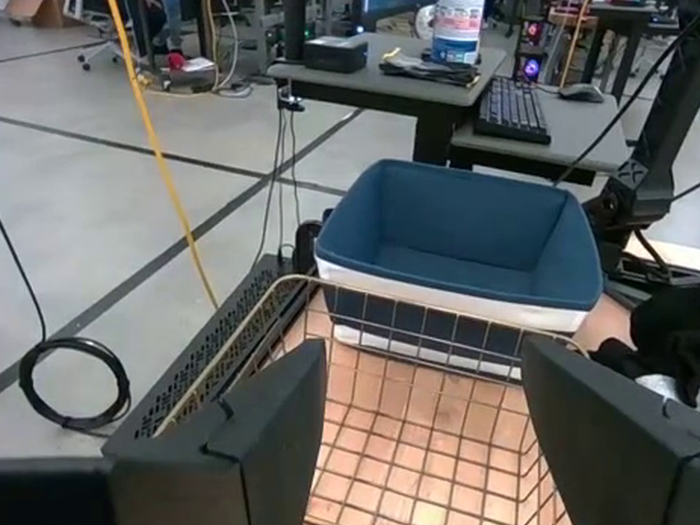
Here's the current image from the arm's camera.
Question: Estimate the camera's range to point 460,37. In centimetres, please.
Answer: 106.0 centimetres

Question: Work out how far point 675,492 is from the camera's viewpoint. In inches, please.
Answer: 2.3 inches

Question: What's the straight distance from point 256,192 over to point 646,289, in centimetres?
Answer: 228.3 centimetres

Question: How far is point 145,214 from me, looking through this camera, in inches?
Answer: 97.0 inches

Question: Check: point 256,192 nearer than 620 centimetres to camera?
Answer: yes

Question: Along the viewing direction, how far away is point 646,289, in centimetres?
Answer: 66.6 centimetres

